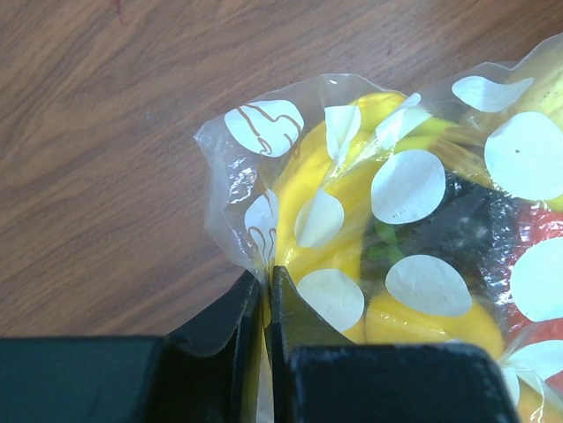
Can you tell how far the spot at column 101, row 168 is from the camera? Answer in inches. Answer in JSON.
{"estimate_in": 8.8}
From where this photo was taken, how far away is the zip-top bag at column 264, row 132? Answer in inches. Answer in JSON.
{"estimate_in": 7.1}
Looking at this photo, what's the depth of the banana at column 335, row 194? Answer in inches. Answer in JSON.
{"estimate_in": 6.0}
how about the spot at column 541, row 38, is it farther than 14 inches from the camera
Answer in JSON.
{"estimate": false}
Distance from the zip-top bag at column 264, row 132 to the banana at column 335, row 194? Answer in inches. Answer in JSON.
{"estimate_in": 2.2}
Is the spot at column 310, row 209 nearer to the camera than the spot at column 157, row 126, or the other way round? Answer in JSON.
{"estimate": "spot at column 310, row 209"}
